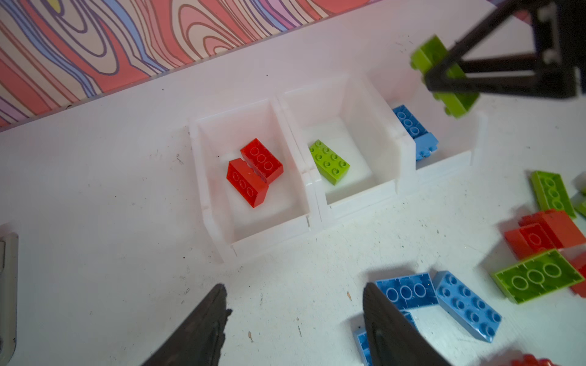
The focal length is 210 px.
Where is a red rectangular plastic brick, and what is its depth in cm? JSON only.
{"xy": [247, 182], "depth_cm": 28.2}
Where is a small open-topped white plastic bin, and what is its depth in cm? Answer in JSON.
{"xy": [245, 229], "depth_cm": 28.4}
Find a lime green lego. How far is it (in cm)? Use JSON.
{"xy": [536, 284], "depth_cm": 22.7}
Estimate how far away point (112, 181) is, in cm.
32.2
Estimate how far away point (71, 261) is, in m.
0.273
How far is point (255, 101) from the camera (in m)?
0.280
